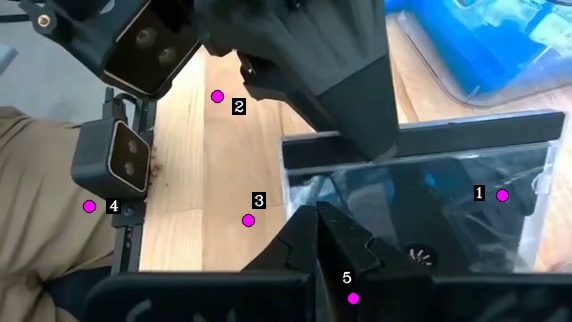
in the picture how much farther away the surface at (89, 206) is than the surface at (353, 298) approx. 16.7 in
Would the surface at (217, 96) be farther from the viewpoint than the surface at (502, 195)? yes
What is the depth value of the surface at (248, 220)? approx. 8.6 in
